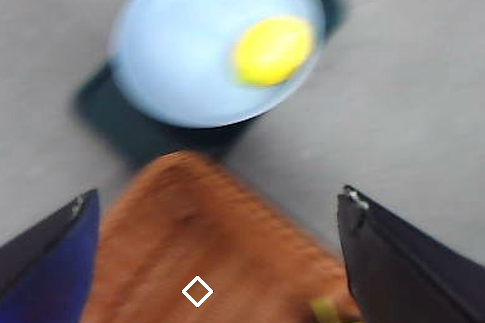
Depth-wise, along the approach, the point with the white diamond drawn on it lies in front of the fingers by 10.6 inches.
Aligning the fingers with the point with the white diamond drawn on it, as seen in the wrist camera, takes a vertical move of 9.8 inches down.
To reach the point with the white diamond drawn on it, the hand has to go left.
